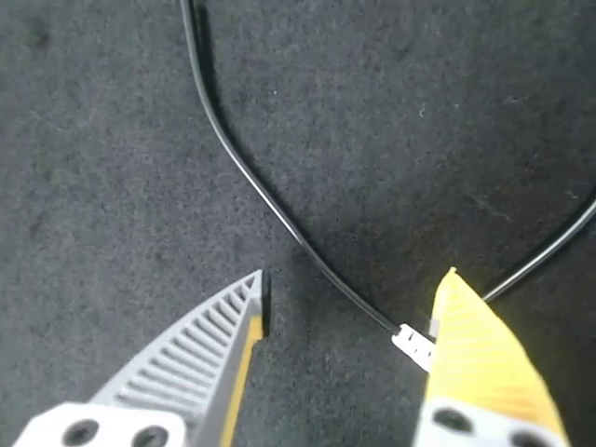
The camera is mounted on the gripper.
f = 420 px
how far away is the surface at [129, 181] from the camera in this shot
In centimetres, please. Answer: 14.3
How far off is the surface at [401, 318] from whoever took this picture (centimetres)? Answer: 13.9
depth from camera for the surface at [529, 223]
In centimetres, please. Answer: 13.3
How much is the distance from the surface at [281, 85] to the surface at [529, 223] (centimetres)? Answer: 8.9
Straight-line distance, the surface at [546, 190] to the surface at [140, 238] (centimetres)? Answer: 13.1
